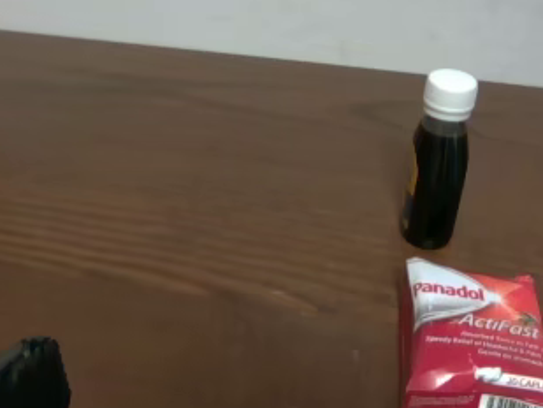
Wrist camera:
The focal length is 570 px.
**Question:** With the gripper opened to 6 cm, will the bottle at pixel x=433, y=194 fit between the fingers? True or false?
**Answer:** true

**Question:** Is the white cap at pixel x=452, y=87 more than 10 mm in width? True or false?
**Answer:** true

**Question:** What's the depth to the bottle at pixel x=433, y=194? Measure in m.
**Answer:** 0.347 m

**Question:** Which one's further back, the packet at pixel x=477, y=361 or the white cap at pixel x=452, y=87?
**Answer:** the white cap

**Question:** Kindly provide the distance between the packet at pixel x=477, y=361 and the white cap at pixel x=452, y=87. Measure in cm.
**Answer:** 14.6 cm

